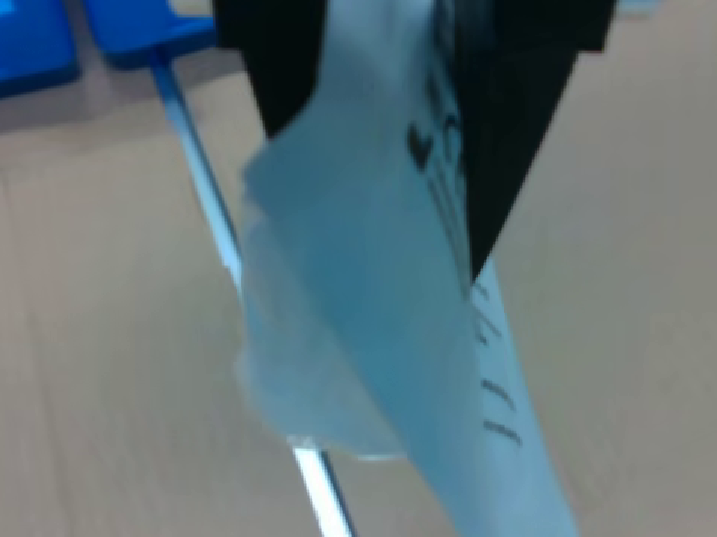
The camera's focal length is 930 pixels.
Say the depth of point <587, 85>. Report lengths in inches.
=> 16.4 inches
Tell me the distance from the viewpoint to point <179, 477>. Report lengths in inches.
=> 12.1 inches
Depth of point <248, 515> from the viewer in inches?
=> 11.8 inches
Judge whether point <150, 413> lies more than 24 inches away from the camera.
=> no
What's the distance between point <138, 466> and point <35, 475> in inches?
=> 1.3 inches
